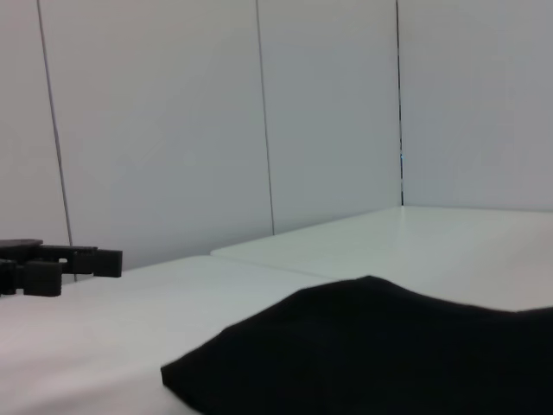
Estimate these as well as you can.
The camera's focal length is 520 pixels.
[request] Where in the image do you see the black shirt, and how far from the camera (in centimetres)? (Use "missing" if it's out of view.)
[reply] (380,354), 41 centimetres
